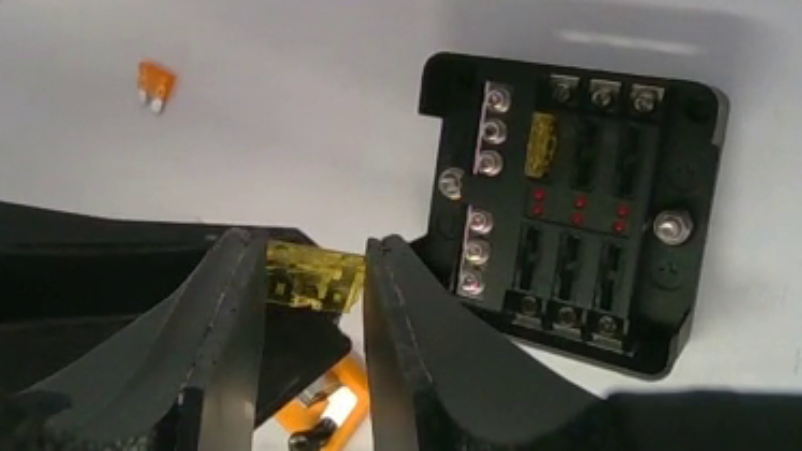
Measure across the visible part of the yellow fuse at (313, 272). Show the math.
True span ≈ 1.0 cm
Endpoints: (308, 308), (318, 247)
Span in the image = √((318 - 308)² + (308 - 247)²) = 62 px
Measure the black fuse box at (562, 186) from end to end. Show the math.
True span ≈ 8.4 cm
Endpoints: (539, 344), (579, 70)
Span in the image = √((579 - 539)² + (344 - 70)²) = 277 px
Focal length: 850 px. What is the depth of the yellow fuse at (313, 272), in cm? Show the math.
Distance from the camera = focal length · true span / span in the image = 850 · 1.0 / 62 = 13.7 cm
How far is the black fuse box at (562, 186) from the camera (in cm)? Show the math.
Distance from the camera = focal length · true span / span in the image = 850 · 8.4 / 277 = 25.8 cm
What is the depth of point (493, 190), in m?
0.266
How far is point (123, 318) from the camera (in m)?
0.169
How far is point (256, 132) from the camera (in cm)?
34.5
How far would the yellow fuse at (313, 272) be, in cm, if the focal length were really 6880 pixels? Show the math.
Distance from the camera = focal length · true span / span in the image = 6880 · 1.0 / 62 = 111.0 cm
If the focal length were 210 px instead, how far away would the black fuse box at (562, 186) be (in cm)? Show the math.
Distance from the camera = focal length · true span / span in the image = 210 · 8.4 / 277 = 6.4 cm
